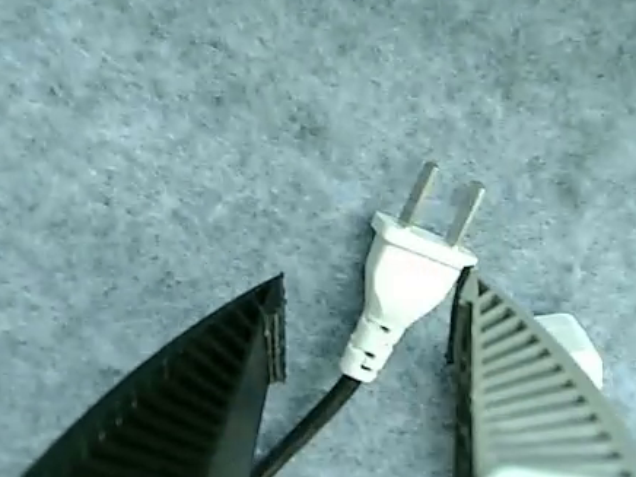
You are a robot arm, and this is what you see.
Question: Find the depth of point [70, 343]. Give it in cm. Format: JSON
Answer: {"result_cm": 15.9}

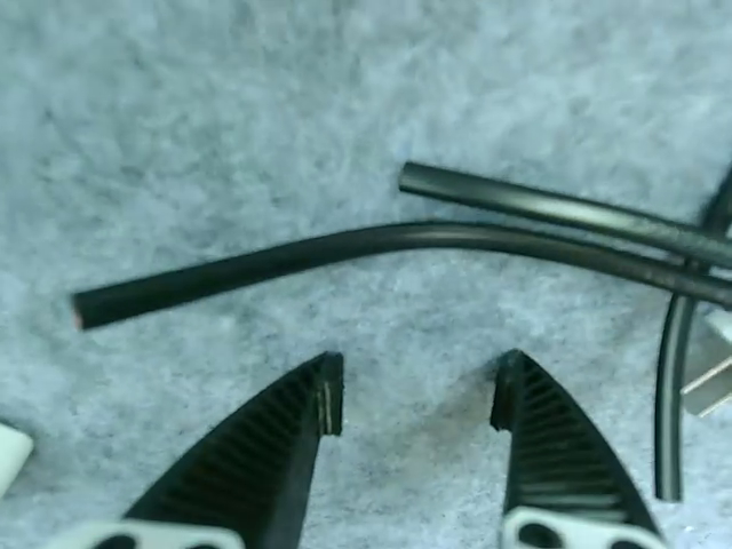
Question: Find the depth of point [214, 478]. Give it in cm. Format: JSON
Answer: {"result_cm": 8.9}

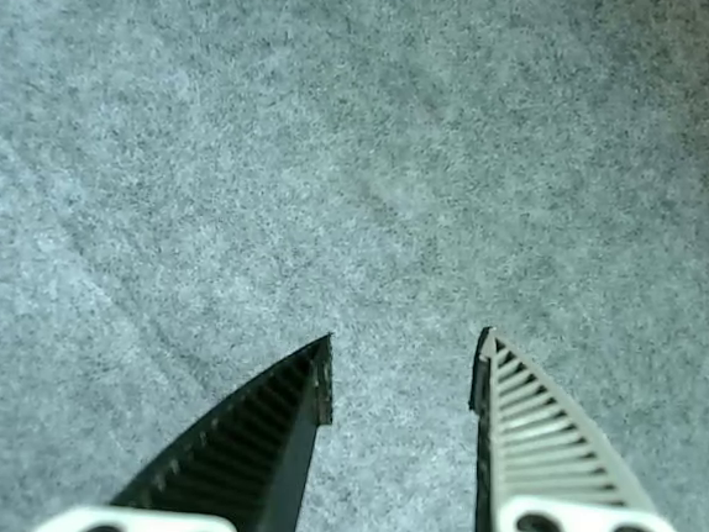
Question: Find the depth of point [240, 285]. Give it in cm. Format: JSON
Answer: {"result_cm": 17.0}

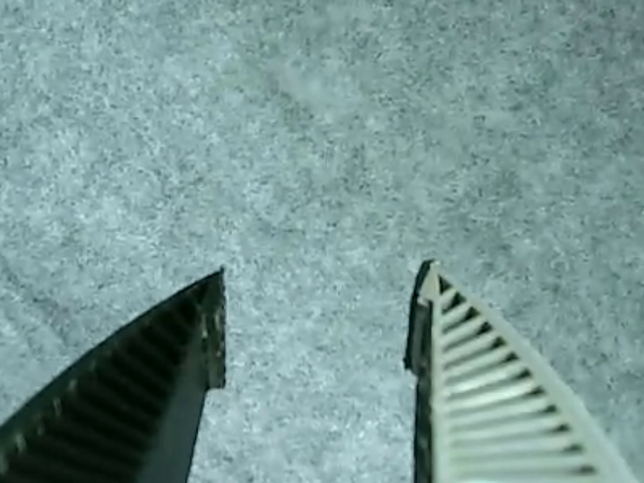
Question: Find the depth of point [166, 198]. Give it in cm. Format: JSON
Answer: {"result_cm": 17.1}

